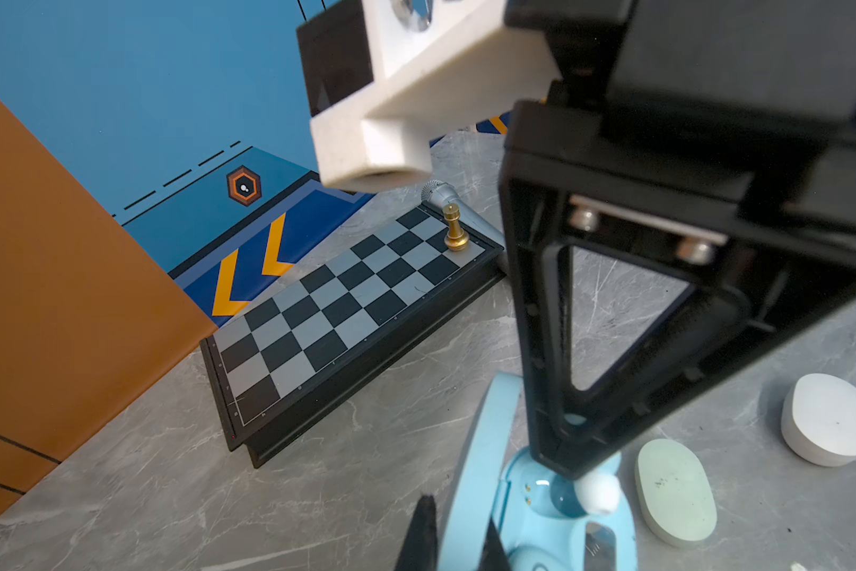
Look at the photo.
Query: I need the chessboard seen at (x=341, y=325) at the pale green shut case seen at (x=674, y=494). Do I move it left or right in the picture?
Result: right
Query: Using the silver microphone as the anchor, which vertical direction in the image is the chessboard seen at (x=341, y=325)? Answer up or down.
Result: down
Query: As the frame is displayed, does the silver microphone sit down or up from the pale green shut case seen at (x=674, y=494)?
Result: up
Query: For a robot that picked up the pale green shut case seen at (x=674, y=494), which way would it carry it to reach the silver microphone, left or right in the frame?
Result: left
Query: From the camera's viewpoint, does the pale green shut case seen at (x=674, y=494) sit closer or farther than the chessboard seen at (x=341, y=325)?
Result: closer
Query: Versus the pale green shut case seen at (x=674, y=494), is the silver microphone closer or farther in camera depth?
Result: farther
Query: Estimate the width of the pale green shut case seen at (x=674, y=494): is it above 2 cm?
Result: yes
